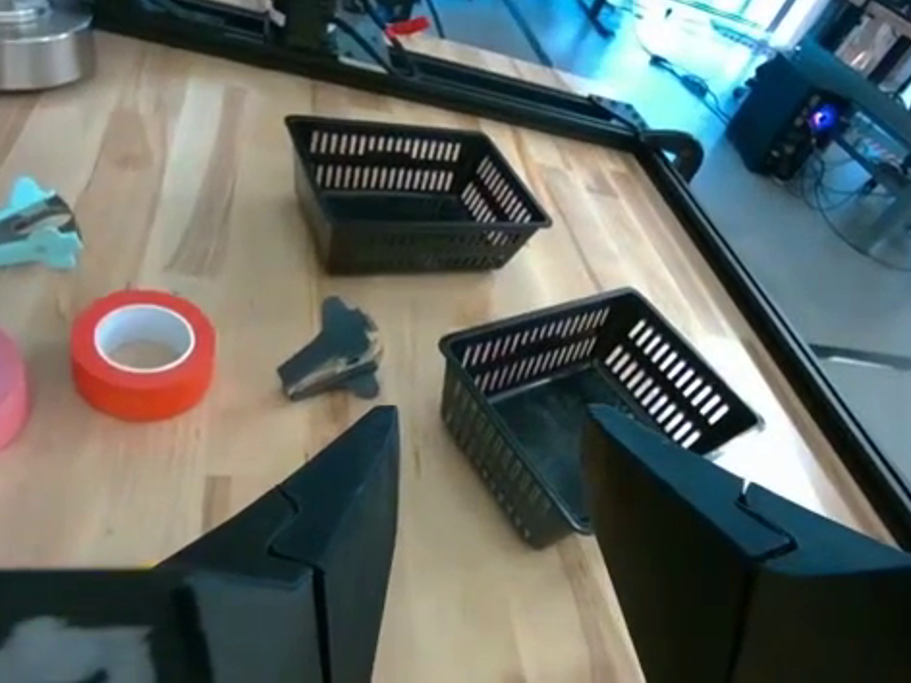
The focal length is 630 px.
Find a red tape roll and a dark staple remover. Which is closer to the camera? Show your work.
Red tape roll: at (141, 394), depth: about 27.0 cm
Dark staple remover: at (334, 363), depth: about 30.9 cm
Depths: 27.0 < 30.9
Closer: red tape roll
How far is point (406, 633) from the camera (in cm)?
25.5
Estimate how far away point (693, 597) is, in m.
0.08
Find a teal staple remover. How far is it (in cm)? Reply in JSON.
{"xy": [29, 232], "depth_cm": 31.4}
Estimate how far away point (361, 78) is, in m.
0.57
